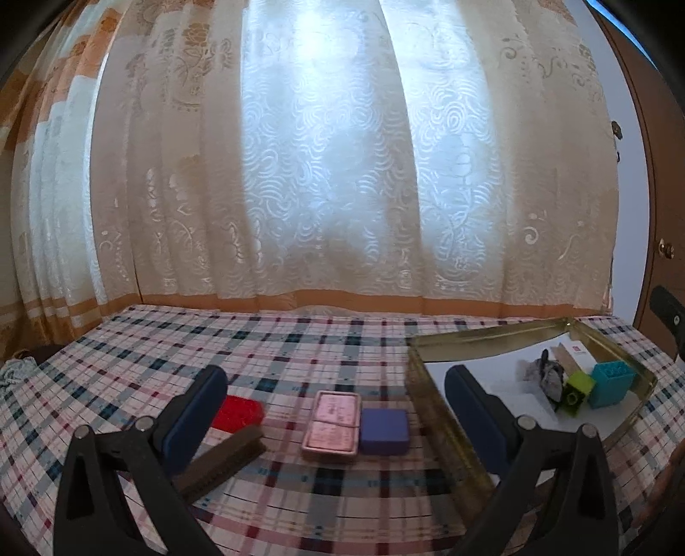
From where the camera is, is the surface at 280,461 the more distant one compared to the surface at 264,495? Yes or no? Yes
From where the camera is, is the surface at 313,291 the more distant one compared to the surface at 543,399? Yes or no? Yes
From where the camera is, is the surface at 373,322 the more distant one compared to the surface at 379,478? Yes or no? Yes
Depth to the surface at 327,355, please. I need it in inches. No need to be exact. 13in
